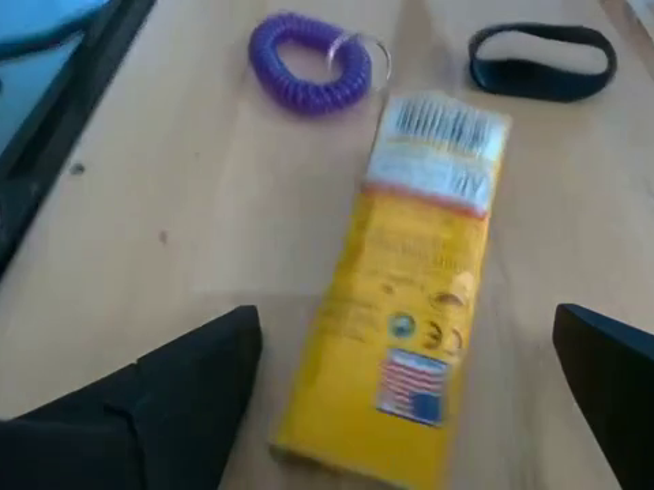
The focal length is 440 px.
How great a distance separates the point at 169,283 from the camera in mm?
126

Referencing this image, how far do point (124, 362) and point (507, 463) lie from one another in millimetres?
94

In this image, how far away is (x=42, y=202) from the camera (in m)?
0.145

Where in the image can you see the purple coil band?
(314,61)

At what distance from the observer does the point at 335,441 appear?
84mm

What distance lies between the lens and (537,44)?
0.609 ft

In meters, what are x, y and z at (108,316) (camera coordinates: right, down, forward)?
(-0.057, 0.019, 0.122)

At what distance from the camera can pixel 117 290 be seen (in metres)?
0.126

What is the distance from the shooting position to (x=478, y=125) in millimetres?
116

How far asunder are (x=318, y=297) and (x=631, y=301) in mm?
87

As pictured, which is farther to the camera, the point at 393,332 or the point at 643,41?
the point at 643,41

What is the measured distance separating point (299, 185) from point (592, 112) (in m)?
0.116

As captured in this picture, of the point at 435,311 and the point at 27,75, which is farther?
the point at 27,75

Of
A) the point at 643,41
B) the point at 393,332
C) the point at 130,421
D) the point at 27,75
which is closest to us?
the point at 130,421

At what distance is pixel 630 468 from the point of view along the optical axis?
76 mm

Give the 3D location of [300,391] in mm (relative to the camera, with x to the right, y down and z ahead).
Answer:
(-5, 29, 90)

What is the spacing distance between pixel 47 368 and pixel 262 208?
0.068m

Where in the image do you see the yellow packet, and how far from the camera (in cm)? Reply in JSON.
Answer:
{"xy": [399, 327], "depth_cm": 9.6}

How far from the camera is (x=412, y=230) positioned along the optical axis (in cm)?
10.8
